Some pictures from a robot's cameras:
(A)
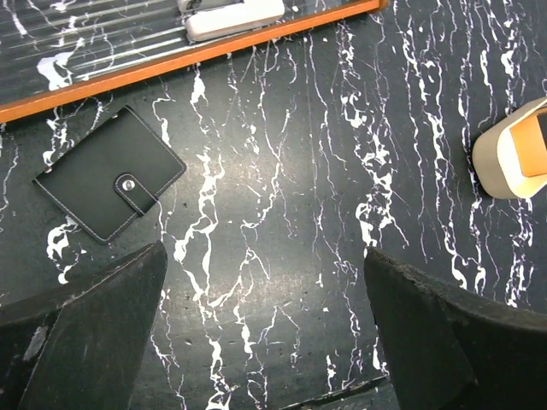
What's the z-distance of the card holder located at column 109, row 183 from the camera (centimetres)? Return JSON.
{"value_cm": 29.2}

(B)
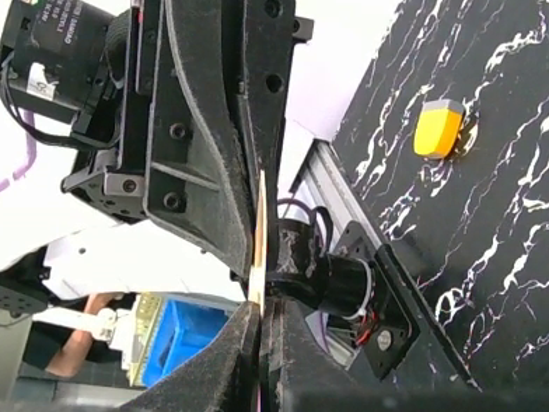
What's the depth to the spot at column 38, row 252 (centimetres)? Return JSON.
{"value_cm": 51.9}

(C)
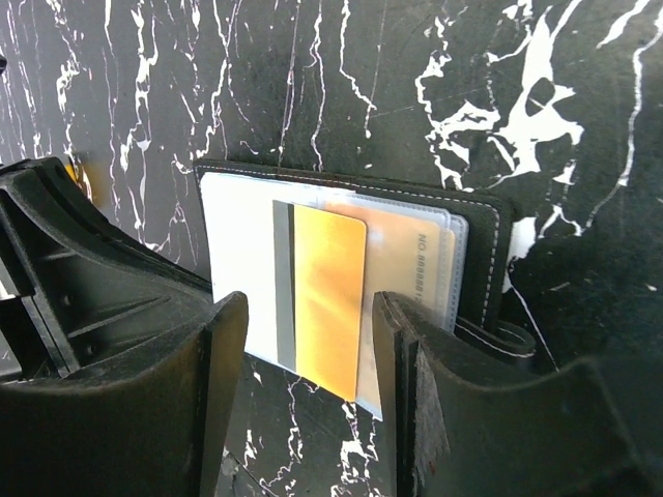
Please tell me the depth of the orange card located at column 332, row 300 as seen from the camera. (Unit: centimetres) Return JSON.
{"value_cm": 16.9}

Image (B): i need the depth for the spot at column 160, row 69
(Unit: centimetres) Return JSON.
{"value_cm": 22.7}

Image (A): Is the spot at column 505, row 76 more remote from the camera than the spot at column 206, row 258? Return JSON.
{"value": true}

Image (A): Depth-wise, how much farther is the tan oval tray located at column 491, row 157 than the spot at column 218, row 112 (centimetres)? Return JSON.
{"value_cm": 9.5}

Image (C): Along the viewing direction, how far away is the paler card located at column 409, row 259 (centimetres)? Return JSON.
{"value_cm": 13.9}

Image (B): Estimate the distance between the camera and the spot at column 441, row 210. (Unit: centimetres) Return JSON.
{"value_cm": 50.3}

